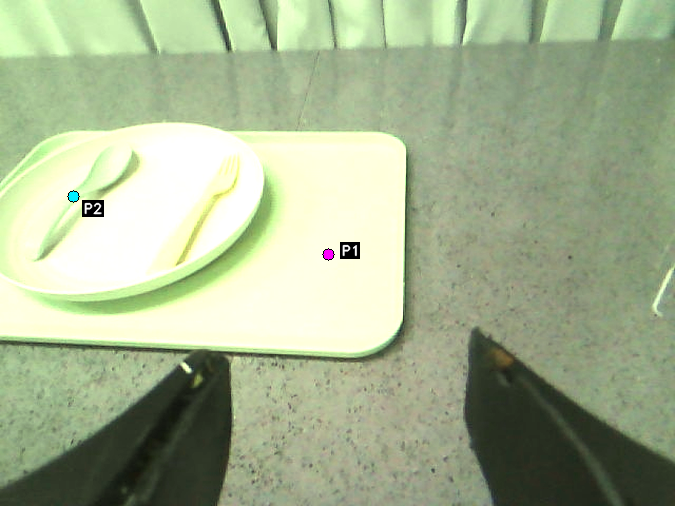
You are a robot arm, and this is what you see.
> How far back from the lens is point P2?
approx. 0.463 m
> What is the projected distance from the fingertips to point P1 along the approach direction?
approx. 0.278 m
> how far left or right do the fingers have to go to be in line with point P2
left by 0.236 m
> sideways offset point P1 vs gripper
left by 0.010 m
